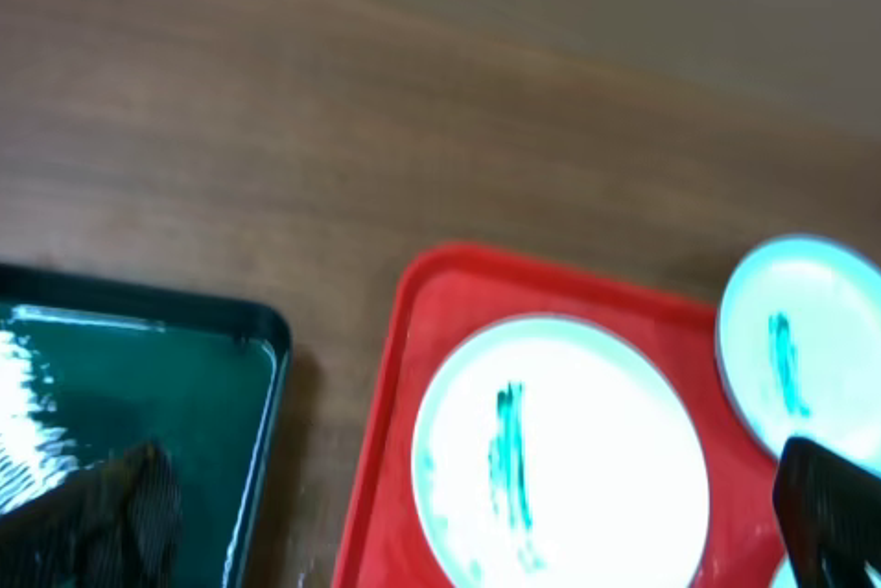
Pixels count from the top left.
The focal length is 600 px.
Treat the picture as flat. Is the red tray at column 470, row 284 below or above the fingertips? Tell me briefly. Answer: In the picture, the red tray at column 470, row 284 is above the fingertips.
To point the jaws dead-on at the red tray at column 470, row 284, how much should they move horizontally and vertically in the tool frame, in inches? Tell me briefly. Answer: Shift 0.2 inches to the left and 5.1 inches down.
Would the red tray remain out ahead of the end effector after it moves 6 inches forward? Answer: yes
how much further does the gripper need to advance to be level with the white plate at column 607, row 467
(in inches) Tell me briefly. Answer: I'd say 8.2 inches.
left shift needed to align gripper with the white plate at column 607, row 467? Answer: no
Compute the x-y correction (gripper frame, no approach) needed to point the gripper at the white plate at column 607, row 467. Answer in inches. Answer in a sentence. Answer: Move the gripper 3.2 inches to the right and 8.3 inches down.
